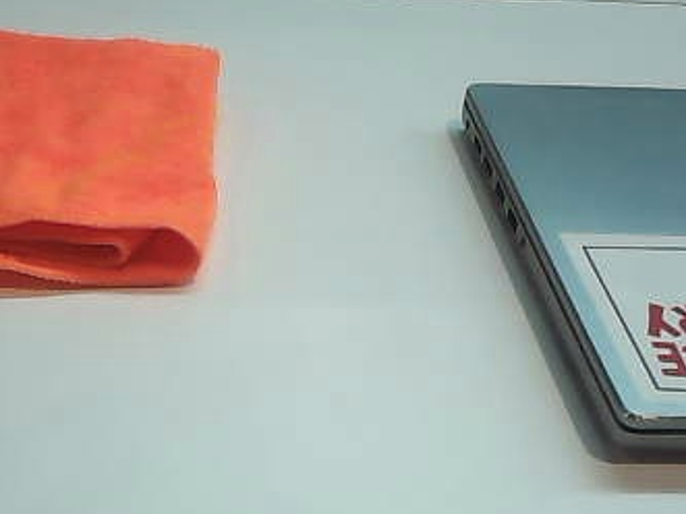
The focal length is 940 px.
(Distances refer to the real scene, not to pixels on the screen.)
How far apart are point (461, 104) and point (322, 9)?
0.458ft

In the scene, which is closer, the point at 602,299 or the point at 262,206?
the point at 602,299

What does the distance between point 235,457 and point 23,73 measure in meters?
0.240

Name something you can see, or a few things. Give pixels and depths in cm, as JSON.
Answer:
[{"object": "orange rag", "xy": [17, 164], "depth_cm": 37.2}]

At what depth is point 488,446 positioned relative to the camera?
29.1 cm

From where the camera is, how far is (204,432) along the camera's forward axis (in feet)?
0.923

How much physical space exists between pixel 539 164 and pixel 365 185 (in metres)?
0.073

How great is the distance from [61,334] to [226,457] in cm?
7.9

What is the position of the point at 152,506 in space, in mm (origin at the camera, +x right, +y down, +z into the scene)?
(-53, 70, 256)

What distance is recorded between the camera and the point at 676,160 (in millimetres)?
416

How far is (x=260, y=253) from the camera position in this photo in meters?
0.363

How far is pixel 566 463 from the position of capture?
288 mm

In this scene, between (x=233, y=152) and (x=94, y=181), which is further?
(x=233, y=152)

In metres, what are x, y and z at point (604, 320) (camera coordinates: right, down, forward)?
(0.086, 0.021, 0.316)

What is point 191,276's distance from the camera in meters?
0.342

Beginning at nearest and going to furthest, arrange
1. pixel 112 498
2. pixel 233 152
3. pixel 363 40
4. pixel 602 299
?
pixel 112 498, pixel 602 299, pixel 233 152, pixel 363 40

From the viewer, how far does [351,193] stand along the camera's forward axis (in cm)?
40.8

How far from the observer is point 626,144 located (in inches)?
16.66
